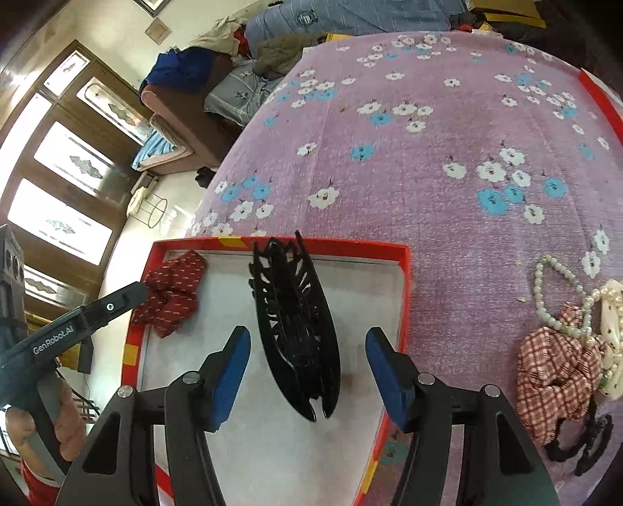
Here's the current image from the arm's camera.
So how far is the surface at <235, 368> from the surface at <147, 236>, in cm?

Going straight from the surface at <235, 368> to the surface at <147, 236> covers 249.4 centimeters.

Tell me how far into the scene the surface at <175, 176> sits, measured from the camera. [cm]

The camera is separated from the surface at <175, 176> by 213.7 centimeters.

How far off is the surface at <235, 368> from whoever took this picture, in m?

In this image, the depth of the surface at <235, 368> is roughly 0.090 meters.

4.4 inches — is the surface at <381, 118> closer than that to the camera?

Nope

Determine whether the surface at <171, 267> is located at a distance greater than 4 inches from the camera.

Yep

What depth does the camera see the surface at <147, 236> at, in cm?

The camera is separated from the surface at <147, 236> by 199.2 centimeters.

